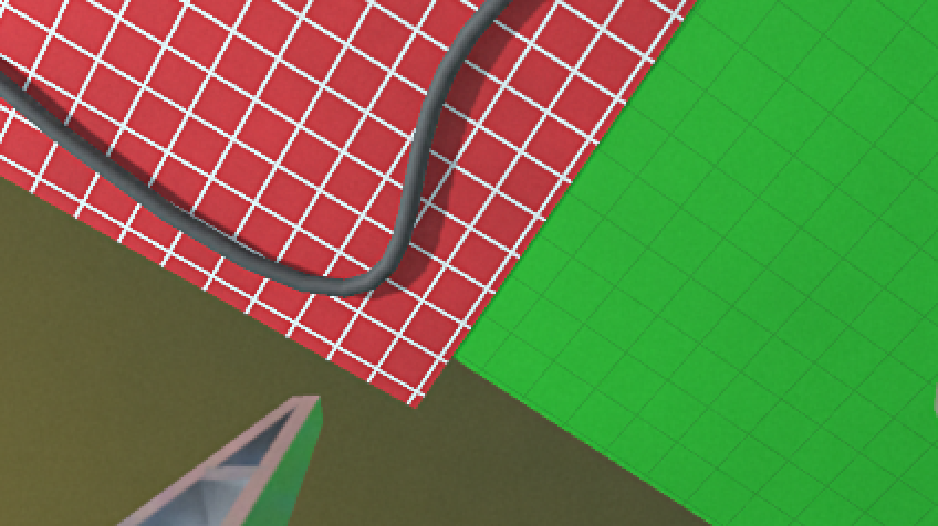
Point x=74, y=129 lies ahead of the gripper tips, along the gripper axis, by 6.5 inches.
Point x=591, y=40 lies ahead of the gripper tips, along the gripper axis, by 6.4 inches.
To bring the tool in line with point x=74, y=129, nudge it left.
